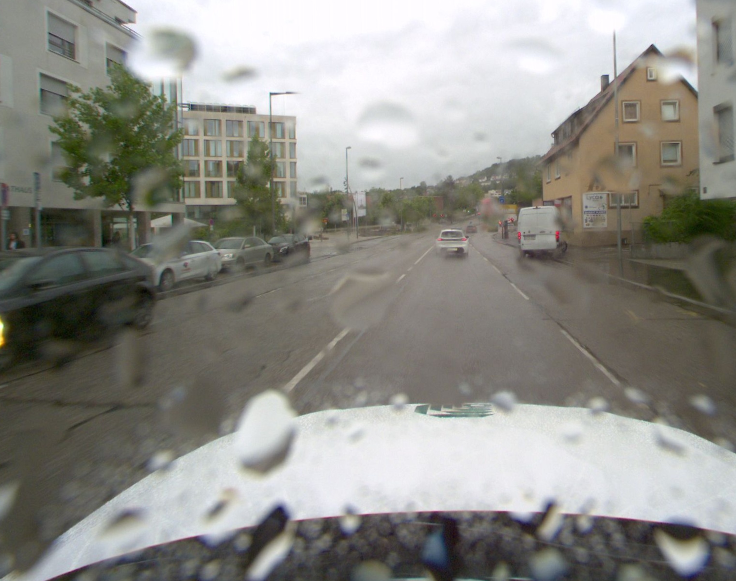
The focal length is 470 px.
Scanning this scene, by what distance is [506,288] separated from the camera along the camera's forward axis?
1112cm

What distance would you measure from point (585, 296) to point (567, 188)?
2429cm

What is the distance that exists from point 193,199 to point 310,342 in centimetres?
7741

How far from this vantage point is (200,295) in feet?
42.8

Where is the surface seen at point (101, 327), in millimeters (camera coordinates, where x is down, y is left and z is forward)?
(493, 3918, 8067)

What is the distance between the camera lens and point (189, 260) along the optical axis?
16.0 metres

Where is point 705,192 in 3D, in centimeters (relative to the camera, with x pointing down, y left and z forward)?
(-308, -1110, 1361)

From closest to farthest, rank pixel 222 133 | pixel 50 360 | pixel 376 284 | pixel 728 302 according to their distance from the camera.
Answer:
pixel 50 360, pixel 728 302, pixel 376 284, pixel 222 133

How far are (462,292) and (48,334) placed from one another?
290 inches

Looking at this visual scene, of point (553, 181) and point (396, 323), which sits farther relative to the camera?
point (553, 181)

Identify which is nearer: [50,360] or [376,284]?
[50,360]

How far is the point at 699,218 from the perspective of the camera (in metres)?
19.7

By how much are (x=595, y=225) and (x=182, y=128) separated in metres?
23.9

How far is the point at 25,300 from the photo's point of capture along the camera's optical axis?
22.0 ft

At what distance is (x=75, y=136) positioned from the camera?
69.8 ft

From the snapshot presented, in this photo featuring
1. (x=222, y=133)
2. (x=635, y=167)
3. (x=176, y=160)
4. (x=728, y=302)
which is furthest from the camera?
(x=222, y=133)

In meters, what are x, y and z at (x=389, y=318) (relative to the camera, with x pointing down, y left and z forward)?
(0.45, -0.43, 8.13)

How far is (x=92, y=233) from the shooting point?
2692 centimetres

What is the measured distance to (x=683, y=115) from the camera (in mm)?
25704

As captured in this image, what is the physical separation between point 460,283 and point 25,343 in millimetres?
8752

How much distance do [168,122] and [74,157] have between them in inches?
151

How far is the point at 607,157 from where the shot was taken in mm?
27009

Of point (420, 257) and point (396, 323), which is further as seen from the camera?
point (420, 257)
